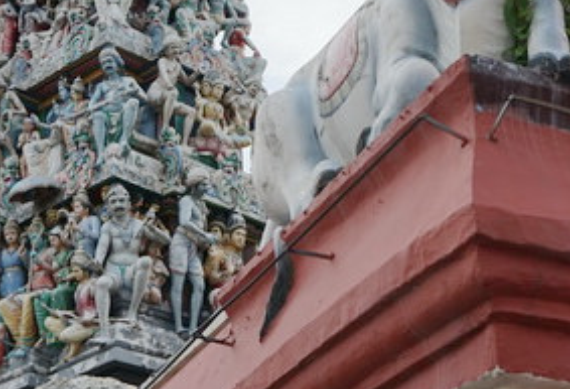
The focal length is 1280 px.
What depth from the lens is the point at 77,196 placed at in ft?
45.8

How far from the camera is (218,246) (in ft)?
46.3

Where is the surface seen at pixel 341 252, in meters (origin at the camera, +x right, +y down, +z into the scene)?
(0.19, 0.20, 4.33)

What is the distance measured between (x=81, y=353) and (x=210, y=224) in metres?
2.32

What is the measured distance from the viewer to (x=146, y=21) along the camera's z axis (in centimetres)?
1579

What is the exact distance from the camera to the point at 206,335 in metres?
5.37

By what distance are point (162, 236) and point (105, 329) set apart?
1374mm

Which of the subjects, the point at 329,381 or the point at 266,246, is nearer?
the point at 329,381

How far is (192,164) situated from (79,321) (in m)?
2.34

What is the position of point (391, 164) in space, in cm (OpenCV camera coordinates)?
(35, -10, 421)

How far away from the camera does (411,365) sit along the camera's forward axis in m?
3.71

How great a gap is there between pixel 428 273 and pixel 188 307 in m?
10.2

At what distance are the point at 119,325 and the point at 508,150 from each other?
946 centimetres

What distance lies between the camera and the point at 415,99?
4.16 m

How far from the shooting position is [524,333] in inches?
137

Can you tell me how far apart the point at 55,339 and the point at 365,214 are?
30.3 ft

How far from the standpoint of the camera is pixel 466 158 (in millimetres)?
3757

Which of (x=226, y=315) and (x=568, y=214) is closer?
(x=568, y=214)

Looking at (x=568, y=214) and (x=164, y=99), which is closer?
(x=568, y=214)

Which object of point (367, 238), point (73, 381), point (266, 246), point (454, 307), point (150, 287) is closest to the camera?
point (454, 307)

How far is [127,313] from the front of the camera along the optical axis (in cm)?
1311

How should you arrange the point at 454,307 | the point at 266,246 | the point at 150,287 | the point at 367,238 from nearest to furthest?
the point at 454,307, the point at 367,238, the point at 266,246, the point at 150,287

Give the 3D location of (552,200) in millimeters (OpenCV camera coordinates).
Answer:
(781, 19, 3695)
